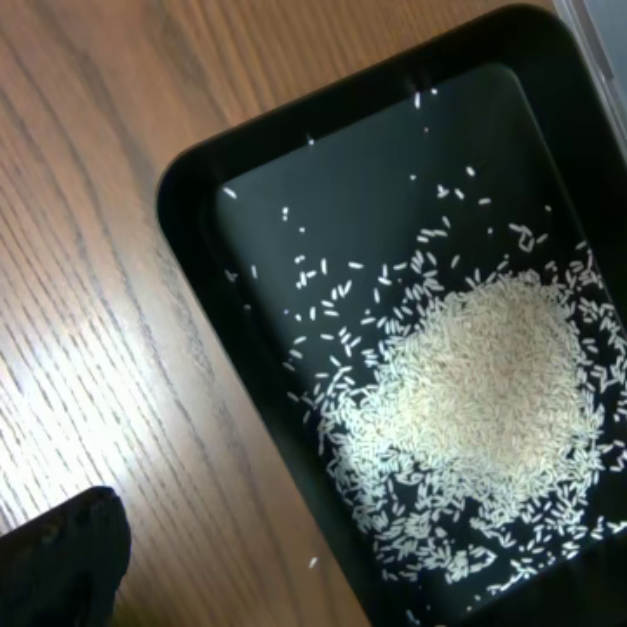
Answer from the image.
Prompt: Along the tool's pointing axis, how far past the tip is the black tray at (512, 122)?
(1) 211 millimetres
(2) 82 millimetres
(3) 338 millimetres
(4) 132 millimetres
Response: (1) 211 millimetres

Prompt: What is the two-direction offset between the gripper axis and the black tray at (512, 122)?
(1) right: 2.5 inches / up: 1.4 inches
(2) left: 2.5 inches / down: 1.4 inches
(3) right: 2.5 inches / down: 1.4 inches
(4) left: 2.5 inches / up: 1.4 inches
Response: (1) right: 2.5 inches / up: 1.4 inches

